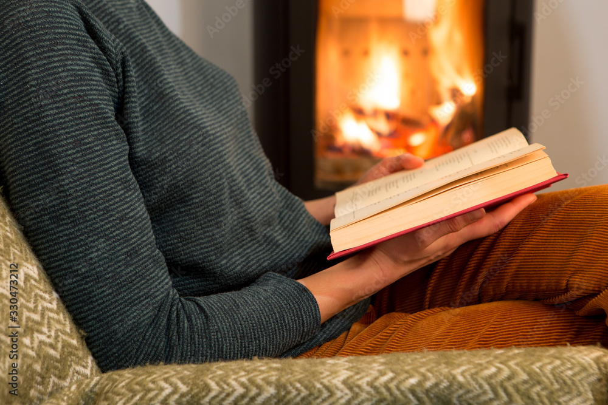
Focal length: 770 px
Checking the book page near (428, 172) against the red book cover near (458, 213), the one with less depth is the red book cover.
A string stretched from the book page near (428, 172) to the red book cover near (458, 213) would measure 0.112 meters.
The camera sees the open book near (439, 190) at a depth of 0.604 meters.
